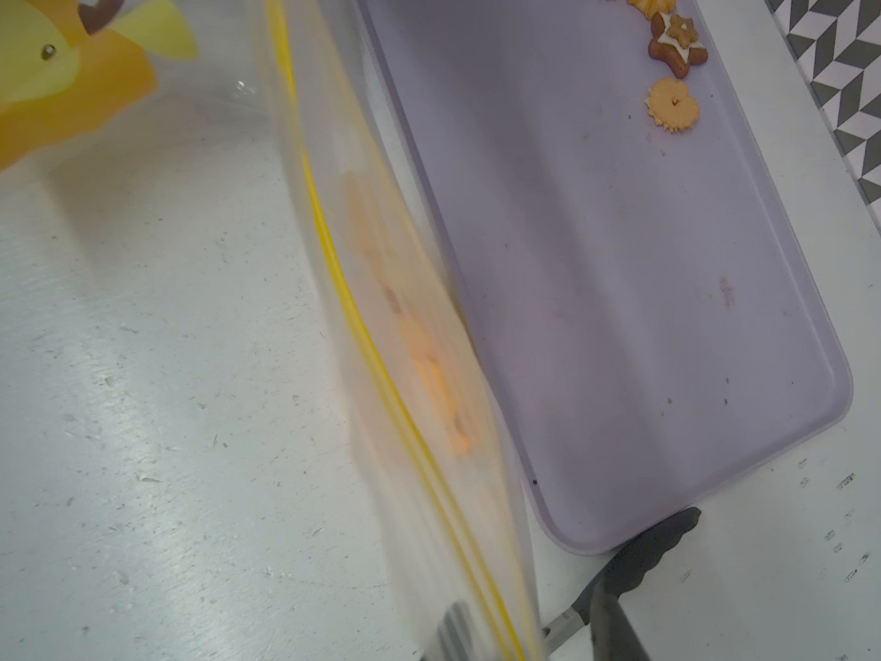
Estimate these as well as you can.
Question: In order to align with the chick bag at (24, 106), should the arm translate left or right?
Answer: Left.

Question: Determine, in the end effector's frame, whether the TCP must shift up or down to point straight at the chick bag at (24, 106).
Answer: Up.

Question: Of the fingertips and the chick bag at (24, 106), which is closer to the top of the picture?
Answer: The chick bag at (24, 106).

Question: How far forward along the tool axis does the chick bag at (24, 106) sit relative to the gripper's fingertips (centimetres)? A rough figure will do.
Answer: ~14 cm.

